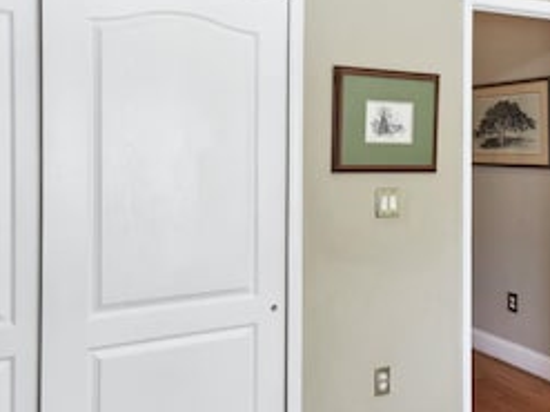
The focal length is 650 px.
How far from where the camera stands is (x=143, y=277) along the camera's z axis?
236 centimetres

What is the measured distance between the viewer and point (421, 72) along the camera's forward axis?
274 cm

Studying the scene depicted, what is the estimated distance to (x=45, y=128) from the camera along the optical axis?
2.16 meters

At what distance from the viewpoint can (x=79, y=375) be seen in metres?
2.31

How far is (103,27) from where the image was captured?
2.19 metres

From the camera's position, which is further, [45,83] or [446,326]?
[446,326]

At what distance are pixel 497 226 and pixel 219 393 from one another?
2.33m

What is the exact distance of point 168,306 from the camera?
2.40 metres

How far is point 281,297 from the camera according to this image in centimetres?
257

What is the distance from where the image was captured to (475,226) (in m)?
4.32

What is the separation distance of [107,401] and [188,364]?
0.95 ft

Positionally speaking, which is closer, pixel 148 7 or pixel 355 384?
pixel 148 7

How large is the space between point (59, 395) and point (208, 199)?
31.6 inches

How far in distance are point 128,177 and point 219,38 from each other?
59cm

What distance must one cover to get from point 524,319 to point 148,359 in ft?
8.15

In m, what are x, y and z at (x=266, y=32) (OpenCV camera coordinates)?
(-0.03, -0.66, 2.42)

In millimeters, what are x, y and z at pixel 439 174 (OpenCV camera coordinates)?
(742, -145, 2838)

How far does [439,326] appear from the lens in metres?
2.92

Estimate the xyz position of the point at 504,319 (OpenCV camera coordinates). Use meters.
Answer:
(1.47, 0.71, 4.10)

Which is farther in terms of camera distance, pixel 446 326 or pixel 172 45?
pixel 446 326

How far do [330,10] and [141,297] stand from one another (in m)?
1.31
